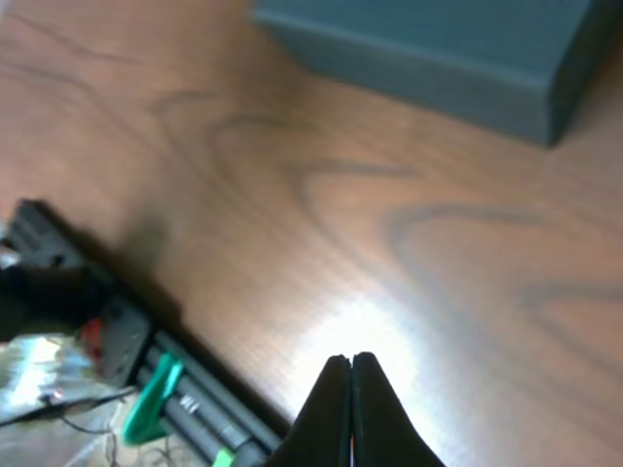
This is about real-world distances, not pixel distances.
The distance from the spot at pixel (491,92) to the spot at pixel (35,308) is 37 centimetres.
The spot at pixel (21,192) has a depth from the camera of 58 centimetres.
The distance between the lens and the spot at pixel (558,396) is 22 centimetres.
